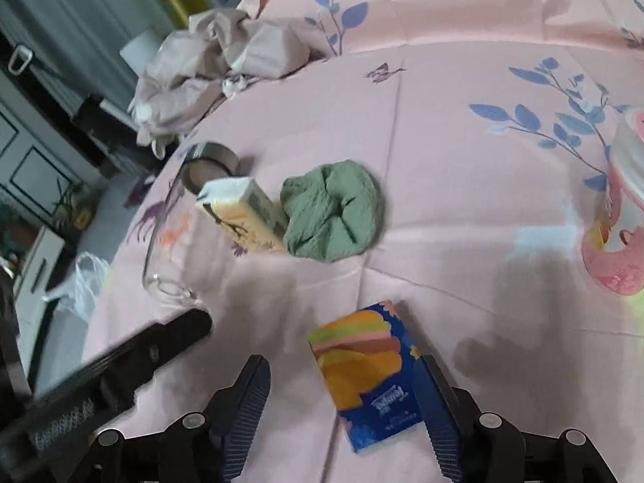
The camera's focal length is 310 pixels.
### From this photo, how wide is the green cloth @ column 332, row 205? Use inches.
Close to 2.8 in.

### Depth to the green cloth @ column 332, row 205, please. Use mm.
226 mm or so.

